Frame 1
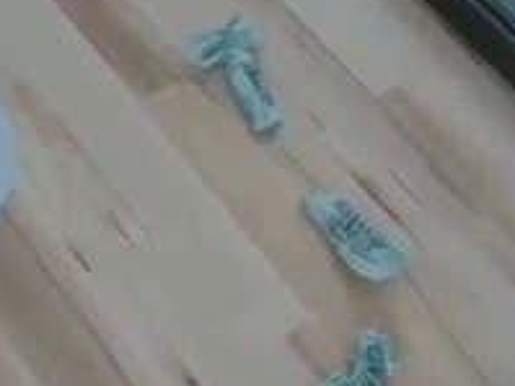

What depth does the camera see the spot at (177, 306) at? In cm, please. 37.9 cm
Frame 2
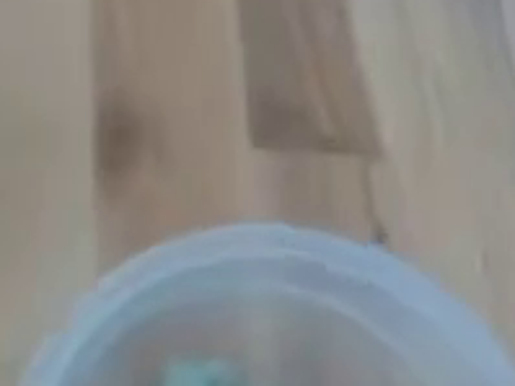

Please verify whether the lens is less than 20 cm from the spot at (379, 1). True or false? false
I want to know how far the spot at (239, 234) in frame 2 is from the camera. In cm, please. 16.7 cm
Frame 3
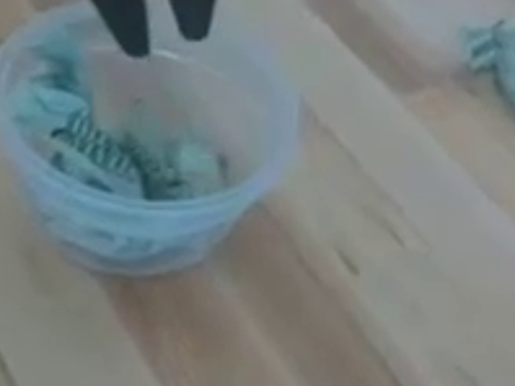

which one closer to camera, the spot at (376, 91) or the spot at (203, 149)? the spot at (203, 149)
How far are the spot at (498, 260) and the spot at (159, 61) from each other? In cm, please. 15.6 cm
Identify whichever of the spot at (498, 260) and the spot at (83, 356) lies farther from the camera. the spot at (498, 260)
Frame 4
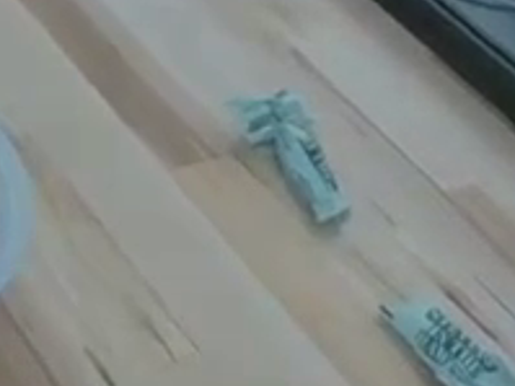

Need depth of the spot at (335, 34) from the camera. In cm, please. 49.2 cm
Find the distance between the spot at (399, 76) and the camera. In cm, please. 48.5 cm
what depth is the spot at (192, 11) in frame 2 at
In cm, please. 25.4 cm
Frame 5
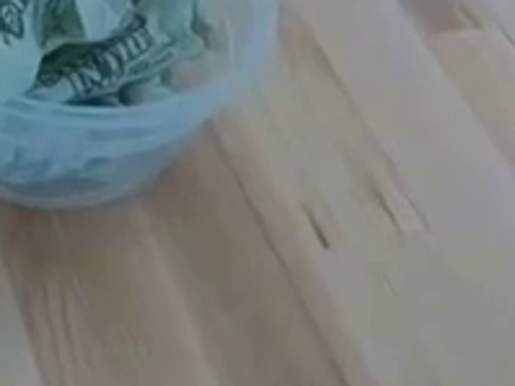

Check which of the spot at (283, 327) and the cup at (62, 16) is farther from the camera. the spot at (283, 327)
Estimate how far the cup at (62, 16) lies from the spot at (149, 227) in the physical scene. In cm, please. 6.8 cm
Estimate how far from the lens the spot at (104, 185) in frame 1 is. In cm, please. 40.9 cm
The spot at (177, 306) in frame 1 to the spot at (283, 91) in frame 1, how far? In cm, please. 16.1 cm
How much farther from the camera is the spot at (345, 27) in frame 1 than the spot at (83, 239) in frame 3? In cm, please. 26.3 cm
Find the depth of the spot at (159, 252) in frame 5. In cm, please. 23.3 cm
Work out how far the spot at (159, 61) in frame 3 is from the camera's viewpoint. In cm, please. 33.4 cm
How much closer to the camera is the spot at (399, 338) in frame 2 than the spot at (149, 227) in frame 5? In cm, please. 5.8 cm
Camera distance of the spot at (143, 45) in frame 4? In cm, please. 41.2 cm
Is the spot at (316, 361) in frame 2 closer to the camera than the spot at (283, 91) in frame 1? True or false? true
